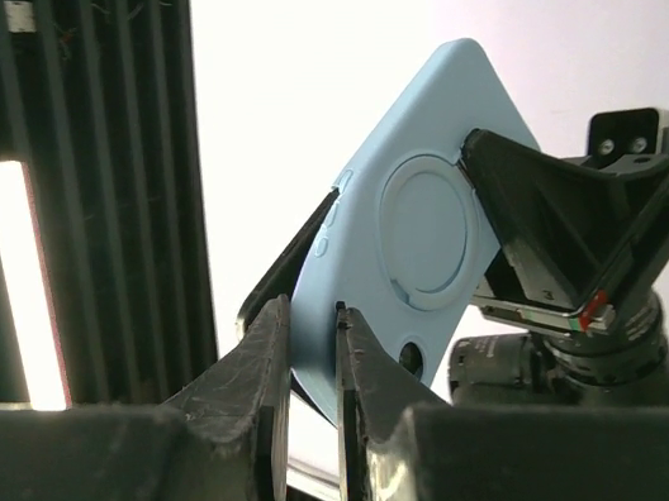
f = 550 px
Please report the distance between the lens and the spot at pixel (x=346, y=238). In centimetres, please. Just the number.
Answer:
16.2
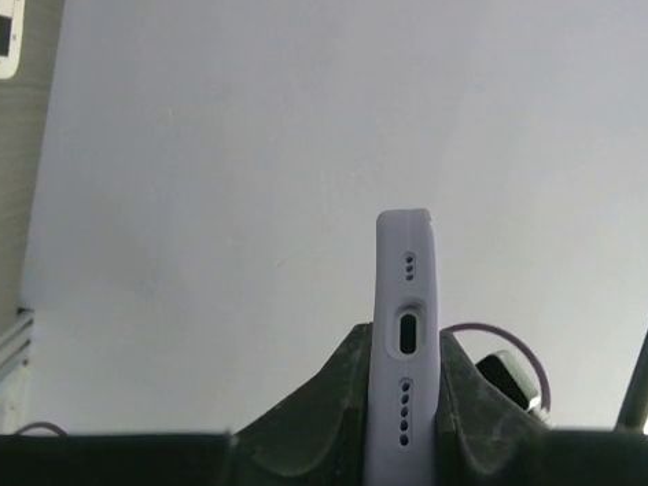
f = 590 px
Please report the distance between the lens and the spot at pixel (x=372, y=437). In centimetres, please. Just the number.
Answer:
9.1
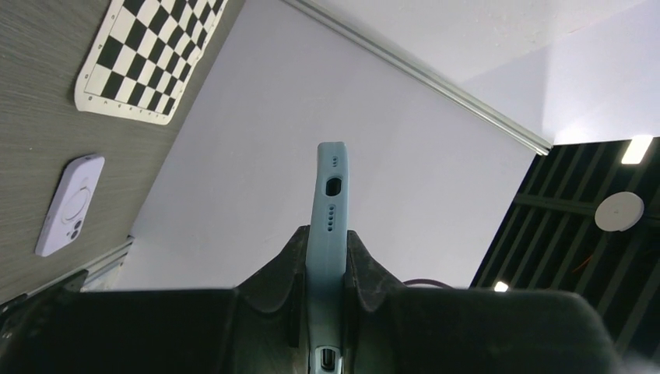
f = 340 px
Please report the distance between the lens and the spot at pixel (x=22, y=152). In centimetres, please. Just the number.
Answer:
35.0
